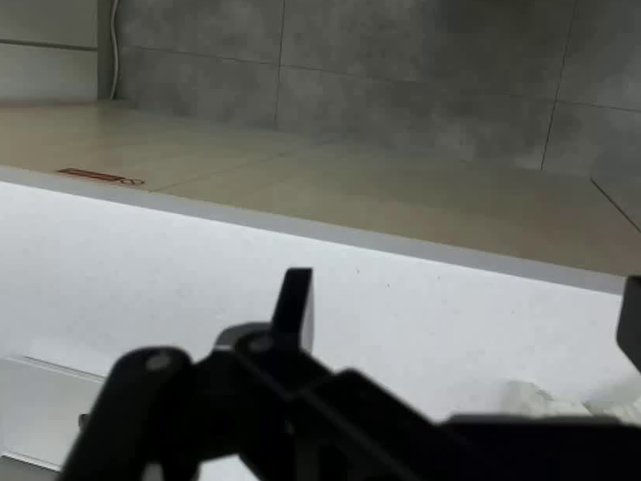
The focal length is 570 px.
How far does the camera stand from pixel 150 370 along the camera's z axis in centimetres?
10.7

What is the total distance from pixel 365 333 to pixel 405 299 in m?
0.042

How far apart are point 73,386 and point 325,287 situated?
24.0 centimetres

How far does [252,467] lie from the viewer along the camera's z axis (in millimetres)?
116

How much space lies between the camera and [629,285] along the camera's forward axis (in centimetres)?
15.2

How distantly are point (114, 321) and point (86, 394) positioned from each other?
2.88 inches

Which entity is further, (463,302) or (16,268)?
(16,268)

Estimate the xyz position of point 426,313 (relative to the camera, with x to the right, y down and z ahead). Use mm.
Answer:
(76, 52, 405)

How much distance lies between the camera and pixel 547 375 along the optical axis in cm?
38.9

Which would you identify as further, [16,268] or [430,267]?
[16,268]

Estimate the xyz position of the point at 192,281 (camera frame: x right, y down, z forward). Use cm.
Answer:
(-9.8, 3.1, 45.0)

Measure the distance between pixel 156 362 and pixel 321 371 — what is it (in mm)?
30

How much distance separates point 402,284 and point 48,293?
294 mm

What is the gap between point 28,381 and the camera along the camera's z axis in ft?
1.685

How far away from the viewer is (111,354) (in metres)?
0.488

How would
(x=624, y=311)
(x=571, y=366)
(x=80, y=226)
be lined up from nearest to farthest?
1. (x=624, y=311)
2. (x=571, y=366)
3. (x=80, y=226)

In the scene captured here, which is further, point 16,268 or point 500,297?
point 16,268

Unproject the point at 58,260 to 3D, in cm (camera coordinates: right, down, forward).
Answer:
(-20.9, 1.6, 47.8)

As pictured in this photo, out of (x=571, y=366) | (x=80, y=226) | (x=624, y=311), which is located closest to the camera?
(x=624, y=311)

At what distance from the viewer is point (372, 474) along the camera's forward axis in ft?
0.265

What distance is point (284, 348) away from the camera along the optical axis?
0.382ft

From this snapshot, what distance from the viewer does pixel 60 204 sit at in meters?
0.464

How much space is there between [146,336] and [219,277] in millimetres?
85
